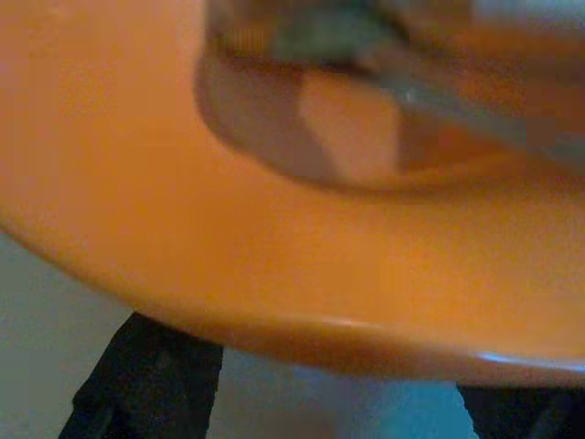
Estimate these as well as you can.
Checking: how far is the spot at pixel (135,358) from my camera right now?
6.3 centimeters

Give me the range from the camera to the spot at pixel (177,355).
7.4 centimeters

I'd like the distance from the camera to the spot at pixel (152,386).
6.4 centimeters

Estimate how far from the lens the spot at pixel (398,358) is.
7.9 centimeters

